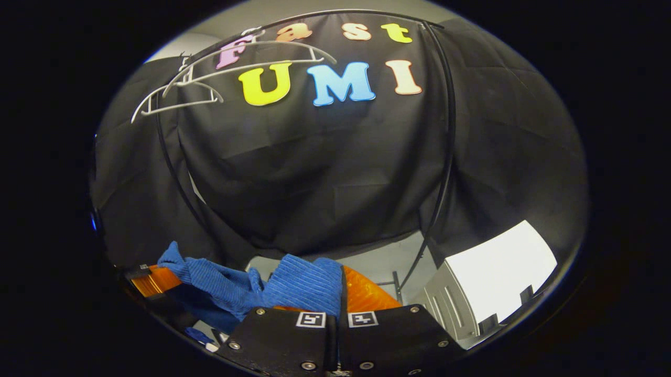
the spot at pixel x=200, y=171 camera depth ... 73.0 centimeters
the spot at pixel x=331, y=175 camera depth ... 88.6 centimeters
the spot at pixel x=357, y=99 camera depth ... 73.1 centimeters
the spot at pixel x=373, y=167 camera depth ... 87.8 centimeters
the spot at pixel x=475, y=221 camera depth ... 68.1 centimeters
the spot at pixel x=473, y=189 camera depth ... 67.0 centimeters
